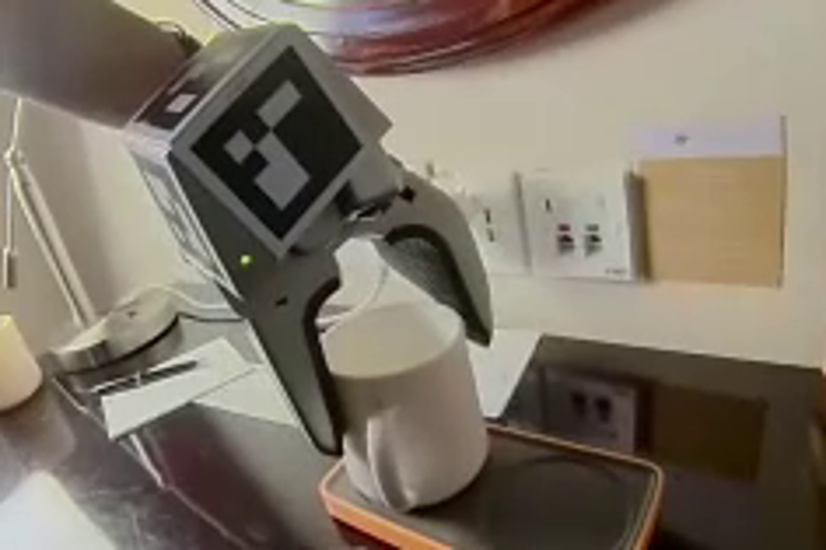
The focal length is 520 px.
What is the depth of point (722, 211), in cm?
32.7
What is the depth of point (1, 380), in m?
0.539
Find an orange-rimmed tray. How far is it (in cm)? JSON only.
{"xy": [547, 509], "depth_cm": 25.5}
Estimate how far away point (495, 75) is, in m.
0.398
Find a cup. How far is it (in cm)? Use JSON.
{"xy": [407, 397], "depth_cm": 24.9}
